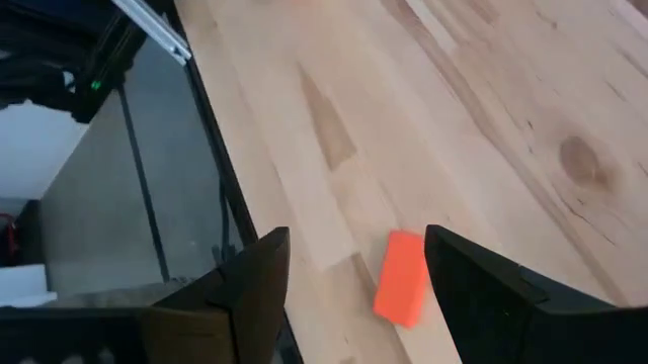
forward gripper travel left to the bar - 3.5 inches
the bar above/below tool axis (wrist cam) - down 3.3 inches
the bar L-R distance from jaws - right 1.5 inches
